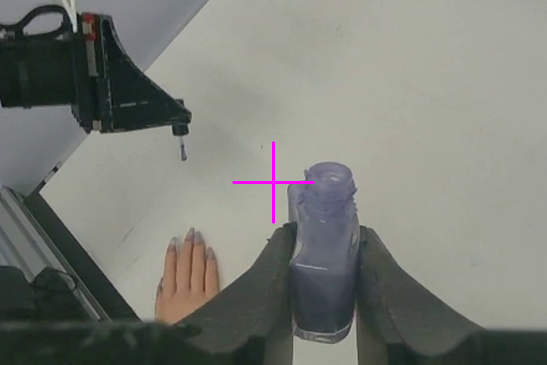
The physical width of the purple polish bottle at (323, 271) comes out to 0.7in.
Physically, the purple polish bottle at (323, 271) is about 1.8in in length.
